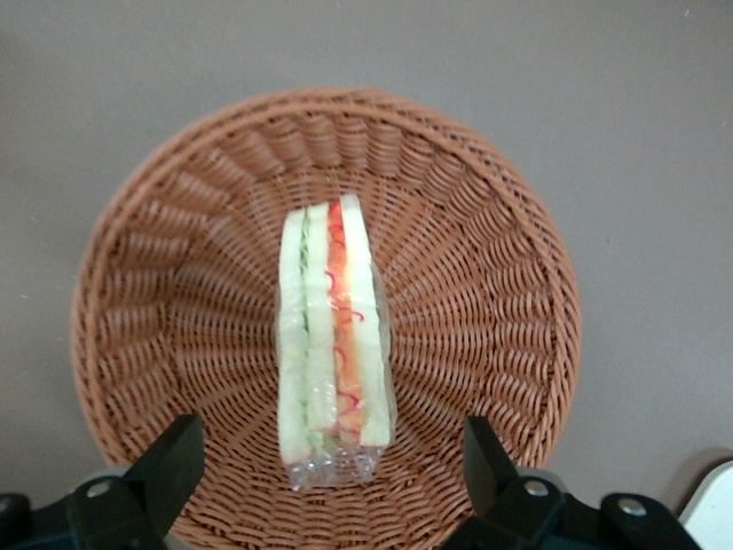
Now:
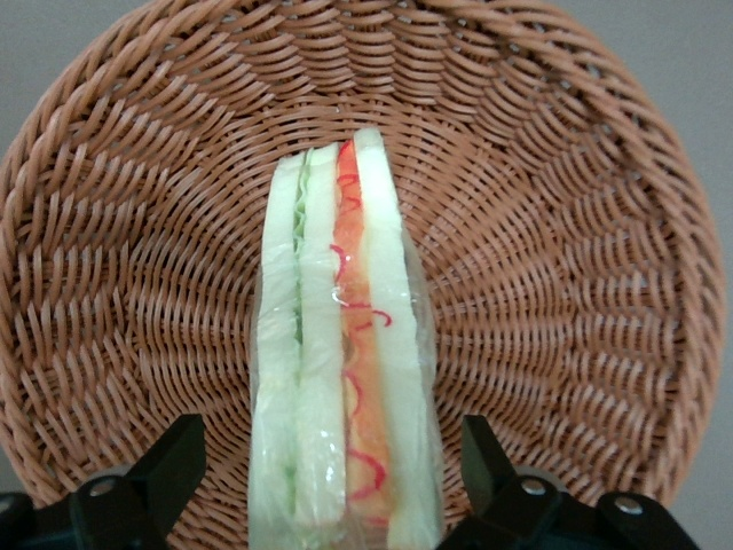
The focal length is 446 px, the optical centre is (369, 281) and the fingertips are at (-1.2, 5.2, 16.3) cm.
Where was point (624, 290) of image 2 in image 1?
[522, 305]
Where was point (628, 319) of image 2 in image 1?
[526, 325]
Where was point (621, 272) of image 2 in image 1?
[520, 293]
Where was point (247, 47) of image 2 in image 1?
[269, 139]
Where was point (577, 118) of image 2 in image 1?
[484, 192]
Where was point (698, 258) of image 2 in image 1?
[561, 283]
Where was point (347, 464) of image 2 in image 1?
[337, 398]
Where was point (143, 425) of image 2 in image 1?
[177, 404]
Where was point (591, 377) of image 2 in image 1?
[505, 368]
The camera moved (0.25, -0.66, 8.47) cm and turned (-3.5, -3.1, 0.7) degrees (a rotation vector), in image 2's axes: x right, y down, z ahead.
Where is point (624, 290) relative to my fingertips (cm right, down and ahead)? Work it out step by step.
Match in image 1: (522, 305)
Lens distortion: small
Corrected for the turn = (522, 305) rotated by (3.5, 3.1, -0.7) degrees = (549, 276)
Parallax in x = 549 - 624 = -75 px
Pixels from centre = 549 - 369 = 180 px
Depth = (focal length * move right - pixels from centre * move ahead) / parallax = (446 * 0.25 - 180 * 8.47) / (-75) = (111.5 - 1524.6) / (-75) = -1413.1 / (-75) = 18.8 cm
Right of the camera ≈ 10.9 cm
Down from the camera ≈ 0.4 cm
Offset = (right, down, depth) - fingertips = (10.9, 0.4, 18.8) - (-1.2, 5.2, 16.3) = (12.1, -4.8, 2.5) cm
Between the fingers? no
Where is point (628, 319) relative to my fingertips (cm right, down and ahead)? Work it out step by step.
Match in image 1: (526, 325)
Lens distortion: small
Corrected for the turn = (526, 325) rotated by (3.5, 3.1, -0.7) degrees = (553, 296)
Parallax in x = 553 - 628 = -75 px
Pixels from centre = 553 - 369 = 184 px
Depth = (focal length * move right - pixels from centre * move ahead) / parallax = (446 * 0.25 - 184 * 8.47) / (-75) = (111.5 - 1558.48) / (-75) = -1446.98 / (-75) = 19.3 cm
Right of the camera = (x - centre x) * depth / focal length = (628 - 369) * 19.3 / 446 = 11.2 cm
Down from the camera = (y - centre y) * depth / focal length = (319 - 281) * 19.3 / 446 = 1.6 cm
Offset = (right, down, depth) - fingertips = (11.2, 1.6, 19.3) - (-1.2, 5.2, 16.3) = (12.4, -3.6, 3.0) cm
Between the fingers? no
